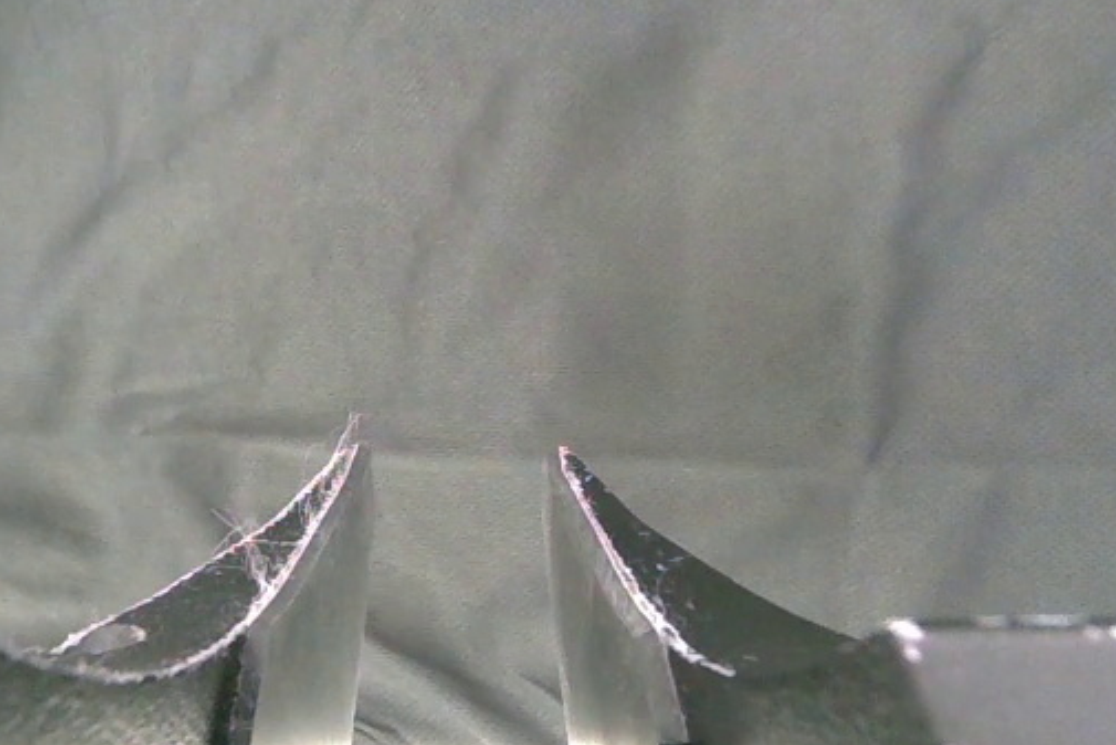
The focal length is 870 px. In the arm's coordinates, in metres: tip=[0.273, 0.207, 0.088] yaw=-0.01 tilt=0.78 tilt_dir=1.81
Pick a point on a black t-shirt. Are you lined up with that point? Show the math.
Black t-shirt: at (538, 151)
Where the gripper would land if lowered straight down: (527, 400)
Error right in the picture ≈ 0.003 m
Error up in the picture ≈ 0.062 m
Picture right, in the arm's axes = (cos(yaw), sin(yaw)) = (cos(-0.01), sin(-0.01)) = (1.000, -0.010)
Picture up, in the arm's axes = (-sin(yaw), cos(yaw)) = (0.010, 1.000)
Move = error right × picture right + error up × picture up = 0.003 × (1.000, -0.010) + 0.062 × (0.010, 1.000) = (0.004, 0.062) m
Target = tip + move = (0.273, 0.207) + (0.004, 0.062) = (0.277, 0.269) m
Distance to move = √(0.004² + 0.062²) = 0.062 m
Lined up (within 0.02 m)? 0.062 ≥ 0.02, so no
